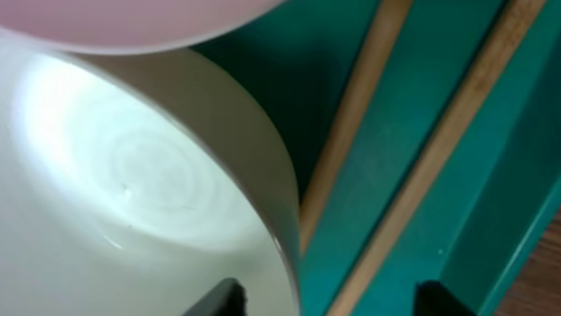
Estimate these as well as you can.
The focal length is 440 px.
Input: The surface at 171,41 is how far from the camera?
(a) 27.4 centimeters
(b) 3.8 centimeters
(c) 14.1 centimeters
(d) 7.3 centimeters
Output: d
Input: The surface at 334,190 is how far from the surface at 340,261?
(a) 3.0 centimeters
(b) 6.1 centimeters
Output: a
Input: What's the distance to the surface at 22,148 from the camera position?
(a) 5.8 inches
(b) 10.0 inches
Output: a
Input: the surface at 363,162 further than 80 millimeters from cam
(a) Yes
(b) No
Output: a
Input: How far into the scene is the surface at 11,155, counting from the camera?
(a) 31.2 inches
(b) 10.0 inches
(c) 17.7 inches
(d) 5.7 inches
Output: d
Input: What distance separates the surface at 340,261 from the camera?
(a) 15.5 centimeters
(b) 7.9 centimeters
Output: a
